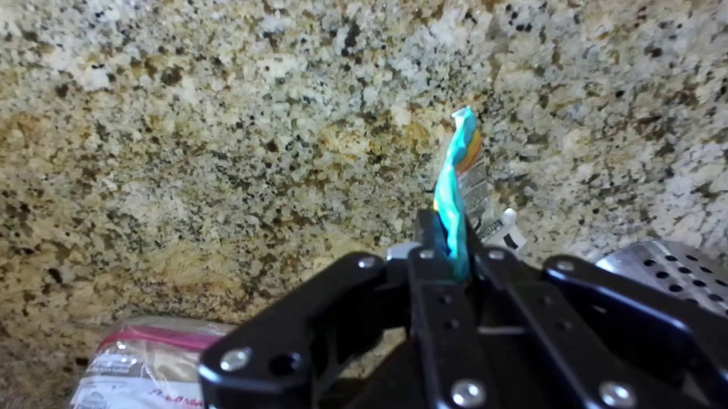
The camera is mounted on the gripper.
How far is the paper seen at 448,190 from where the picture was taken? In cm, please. 15.1 cm
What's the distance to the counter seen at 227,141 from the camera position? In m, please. 0.308 m
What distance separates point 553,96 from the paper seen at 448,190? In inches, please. 7.2 in
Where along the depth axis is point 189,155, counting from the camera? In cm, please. 31.3 cm
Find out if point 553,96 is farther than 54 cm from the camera no
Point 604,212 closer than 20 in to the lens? yes
